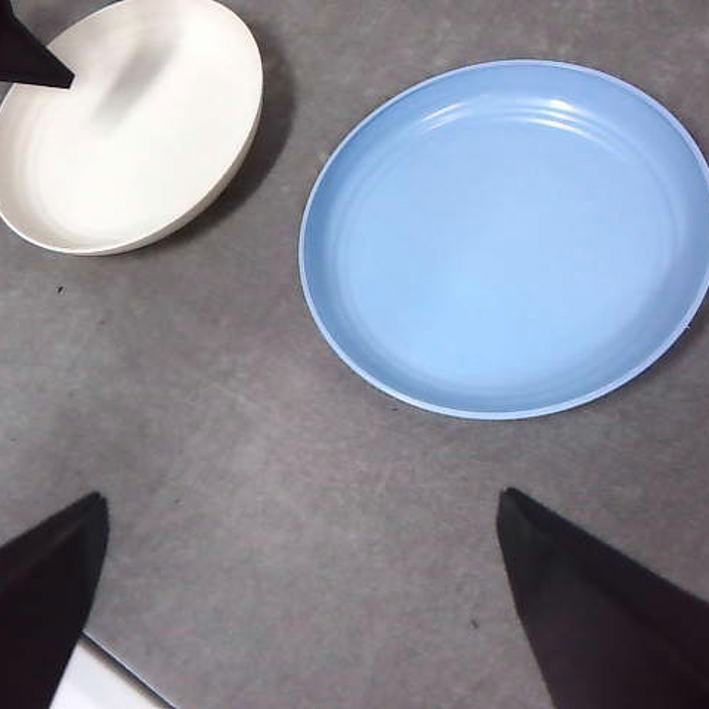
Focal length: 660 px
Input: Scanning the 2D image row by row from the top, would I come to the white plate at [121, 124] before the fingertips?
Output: yes
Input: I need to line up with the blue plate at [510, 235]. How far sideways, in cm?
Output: 10.8 centimetres right
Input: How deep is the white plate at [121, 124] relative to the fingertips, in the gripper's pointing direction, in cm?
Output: approx. 37.7 centimetres
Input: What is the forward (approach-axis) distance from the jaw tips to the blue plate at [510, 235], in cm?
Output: approx. 24.4 centimetres
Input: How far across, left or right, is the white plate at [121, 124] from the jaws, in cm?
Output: 12.3 centimetres left
